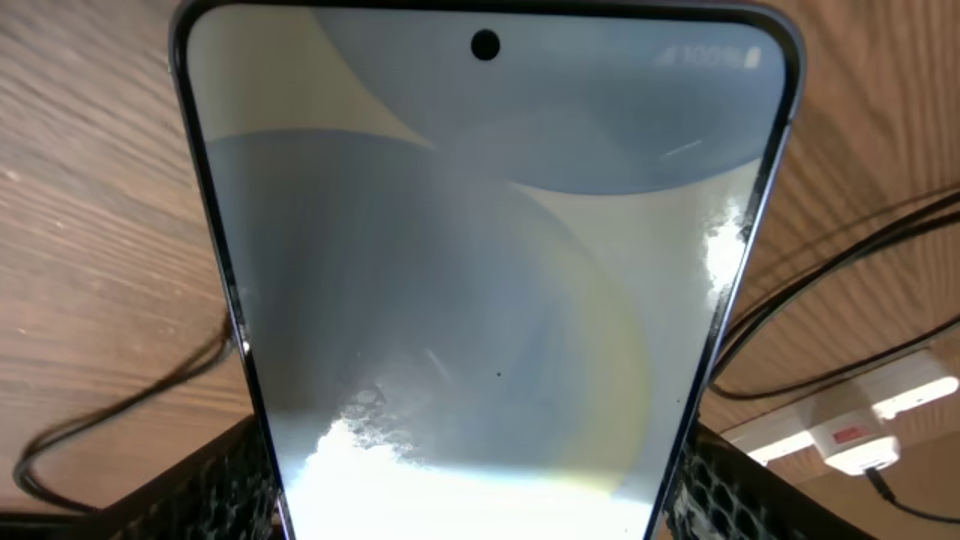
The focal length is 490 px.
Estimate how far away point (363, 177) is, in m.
0.065
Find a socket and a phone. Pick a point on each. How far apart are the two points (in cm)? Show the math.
Socket: at (855, 428), depth: about 36.6 cm
Phone: at (480, 302), depth: about 7.2 cm
Offset in the image plane: about 30.7 cm
Depth offset = 36.6 - 7.2 = 29.4 cm
Distance = sqrt(offset in the image plane^2 + depth offset^2) = sqrt(30.7^2 + 29.4^2) = 42.5 cm
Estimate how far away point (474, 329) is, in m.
0.074
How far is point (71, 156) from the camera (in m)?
0.132
